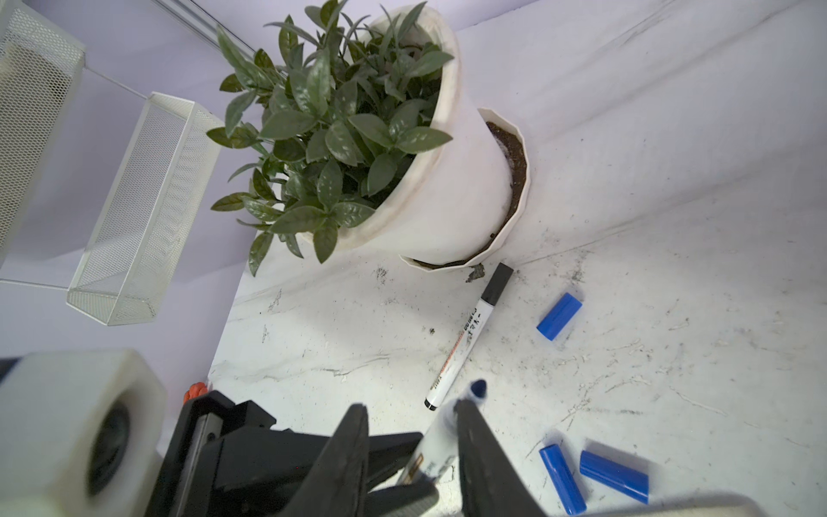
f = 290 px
**Question:** Tapping the blue cap at column 621, row 478 on its right side as the camera sees it: will that move the blue cap at column 621, row 478 away from the potted plant?
**Answer:** No.

**Question:** Would the blue cap at column 621, row 478 be cut away before the middle if you cropped the photo bit by bit from its left side?
**Answer:** No.

